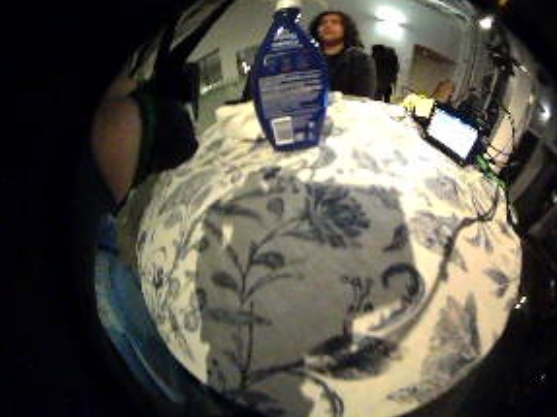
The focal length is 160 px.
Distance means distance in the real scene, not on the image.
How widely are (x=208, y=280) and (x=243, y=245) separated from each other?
4.8 centimetres

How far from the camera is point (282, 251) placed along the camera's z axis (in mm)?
132

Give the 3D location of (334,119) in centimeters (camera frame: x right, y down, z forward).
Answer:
(9.6, -17.2, 25.8)

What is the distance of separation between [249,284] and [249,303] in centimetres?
1.6

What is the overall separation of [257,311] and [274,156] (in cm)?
18.3

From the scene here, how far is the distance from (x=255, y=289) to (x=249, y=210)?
0.079 m

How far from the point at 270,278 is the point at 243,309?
0.035m

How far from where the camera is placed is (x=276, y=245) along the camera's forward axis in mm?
136

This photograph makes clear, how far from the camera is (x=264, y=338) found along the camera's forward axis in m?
0.092

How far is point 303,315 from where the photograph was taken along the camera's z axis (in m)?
0.096

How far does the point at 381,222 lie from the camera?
125mm

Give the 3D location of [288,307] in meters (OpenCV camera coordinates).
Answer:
(0.004, 0.072, 0.103)

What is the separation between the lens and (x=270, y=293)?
4.40 inches

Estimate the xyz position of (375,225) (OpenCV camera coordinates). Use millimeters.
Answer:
(87, 16, 125)

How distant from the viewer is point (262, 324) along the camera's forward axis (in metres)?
0.099

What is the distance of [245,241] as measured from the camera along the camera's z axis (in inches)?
5.71

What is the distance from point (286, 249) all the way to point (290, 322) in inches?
2.36

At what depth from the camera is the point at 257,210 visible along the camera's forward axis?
0.163m
